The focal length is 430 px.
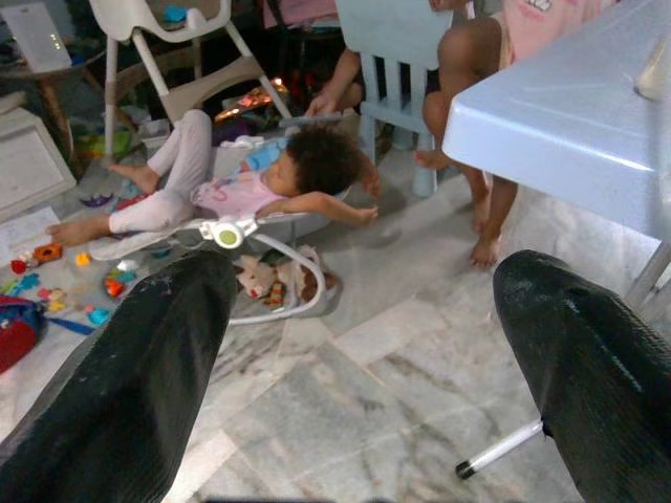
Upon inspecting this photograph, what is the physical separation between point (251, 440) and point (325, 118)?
0.857 metres

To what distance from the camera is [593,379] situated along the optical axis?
0.066 meters

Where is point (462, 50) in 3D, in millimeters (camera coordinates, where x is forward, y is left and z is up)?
(874, -256, 412)

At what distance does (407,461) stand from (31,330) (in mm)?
937

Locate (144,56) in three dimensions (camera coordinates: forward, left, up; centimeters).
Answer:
(125.4, 57.2, 57.5)

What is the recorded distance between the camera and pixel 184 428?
0.251 ft

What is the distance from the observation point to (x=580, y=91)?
335 millimetres

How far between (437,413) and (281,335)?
15.82 inches

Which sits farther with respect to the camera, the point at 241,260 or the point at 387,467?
the point at 241,260

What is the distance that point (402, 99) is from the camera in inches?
50.90

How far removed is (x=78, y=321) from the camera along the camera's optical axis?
110.2 cm

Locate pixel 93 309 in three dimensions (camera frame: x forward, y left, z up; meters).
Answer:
(1.128, 0.648, -0.156)

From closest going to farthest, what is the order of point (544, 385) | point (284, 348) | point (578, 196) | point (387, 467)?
point (544, 385) < point (578, 196) < point (387, 467) < point (284, 348)

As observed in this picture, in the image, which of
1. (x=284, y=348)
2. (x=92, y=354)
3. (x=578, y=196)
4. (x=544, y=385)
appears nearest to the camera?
(x=92, y=354)

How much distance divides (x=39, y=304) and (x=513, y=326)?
4.403ft

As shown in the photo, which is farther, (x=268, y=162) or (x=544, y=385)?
(x=268, y=162)

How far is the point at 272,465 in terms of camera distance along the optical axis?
0.830m

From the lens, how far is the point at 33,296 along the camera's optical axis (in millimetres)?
1172

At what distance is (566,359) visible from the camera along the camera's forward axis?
7.3 centimetres

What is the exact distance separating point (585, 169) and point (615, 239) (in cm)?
117.4

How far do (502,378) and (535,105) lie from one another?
2.514 ft

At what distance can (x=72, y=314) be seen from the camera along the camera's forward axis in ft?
3.679

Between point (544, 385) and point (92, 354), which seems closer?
point (92, 354)
